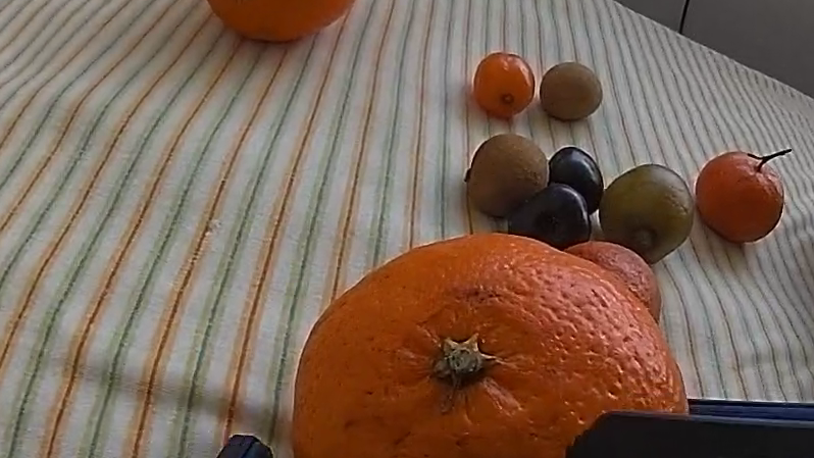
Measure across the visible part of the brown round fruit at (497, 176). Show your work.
Real size: about 2.7 cm
Opposite edges: (469, 197), (538, 146)
Size in the image = sqrt((538 - 469)^2 + (197 - 146)^2) = 86 px
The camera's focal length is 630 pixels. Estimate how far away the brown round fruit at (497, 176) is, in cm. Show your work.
Depth = focal length * real size / size in the image = 630 * 2.7 / 86 = 19.8 cm
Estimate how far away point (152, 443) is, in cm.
11.2
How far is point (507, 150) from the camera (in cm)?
19.2
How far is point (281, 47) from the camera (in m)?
0.221
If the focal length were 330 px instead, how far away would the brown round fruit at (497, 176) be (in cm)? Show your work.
Depth = focal length * real size / size in the image = 330 * 2.7 / 86 = 10.4 cm
